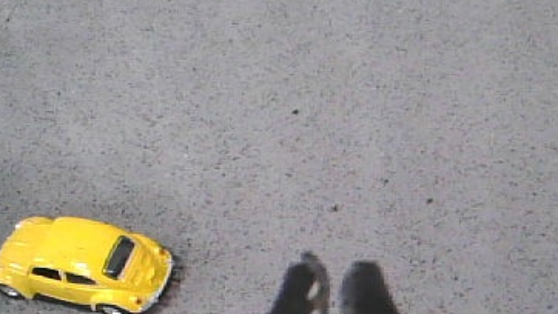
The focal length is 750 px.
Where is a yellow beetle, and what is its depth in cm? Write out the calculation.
Position in the image: (104, 267)
Opposite edges: (2, 249), (167, 282)
Span in the image = √((167 - 2)² + (282 - 249)²) = 168 px
True span ≈ 10.1 cm
Distance from the camera = focal length · true span / span in the image = 750 · 10.1 / 168 = 45.1 cm
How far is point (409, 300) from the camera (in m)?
0.428
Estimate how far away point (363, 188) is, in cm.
48.7
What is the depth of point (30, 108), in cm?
57.5
